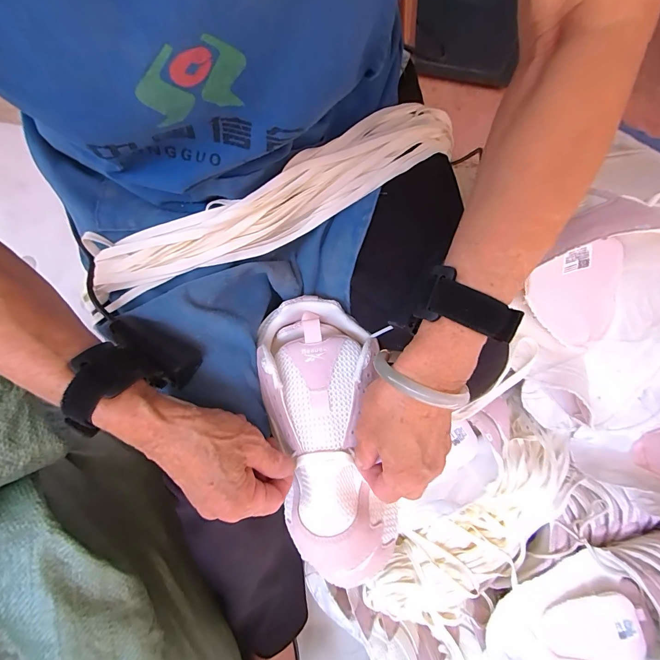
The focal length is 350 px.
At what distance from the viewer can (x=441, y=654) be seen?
1.555ft

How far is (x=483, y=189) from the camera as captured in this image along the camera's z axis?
210 mm

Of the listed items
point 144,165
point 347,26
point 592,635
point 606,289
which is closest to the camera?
point 347,26

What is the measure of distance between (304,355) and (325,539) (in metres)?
0.15

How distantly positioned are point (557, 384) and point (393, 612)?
376 millimetres

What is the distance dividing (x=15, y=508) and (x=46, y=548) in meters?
0.05

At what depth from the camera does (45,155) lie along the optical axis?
0.32m

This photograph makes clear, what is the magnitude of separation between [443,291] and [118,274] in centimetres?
26.9

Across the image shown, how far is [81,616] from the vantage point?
29.5 cm

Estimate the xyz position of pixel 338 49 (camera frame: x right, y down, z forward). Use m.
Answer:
(0.005, -0.163, 0.202)

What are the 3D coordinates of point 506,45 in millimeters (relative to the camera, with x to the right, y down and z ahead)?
(334, -539, 659)

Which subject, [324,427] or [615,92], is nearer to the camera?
[615,92]

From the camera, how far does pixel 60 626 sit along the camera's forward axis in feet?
0.94

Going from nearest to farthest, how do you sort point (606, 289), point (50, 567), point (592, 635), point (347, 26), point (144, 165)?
point (347, 26) < point (144, 165) < point (50, 567) < point (606, 289) < point (592, 635)

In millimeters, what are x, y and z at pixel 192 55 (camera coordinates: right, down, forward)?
(-72, -144, 182)

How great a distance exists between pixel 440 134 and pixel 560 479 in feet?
1.60

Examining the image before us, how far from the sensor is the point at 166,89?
0.20m

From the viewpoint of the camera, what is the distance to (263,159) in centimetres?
28.1

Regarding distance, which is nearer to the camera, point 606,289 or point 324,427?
point 324,427

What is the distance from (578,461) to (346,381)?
1.459 ft

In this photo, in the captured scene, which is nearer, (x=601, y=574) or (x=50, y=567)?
(x=50, y=567)

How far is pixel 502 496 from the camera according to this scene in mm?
499

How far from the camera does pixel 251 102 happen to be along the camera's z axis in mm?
231
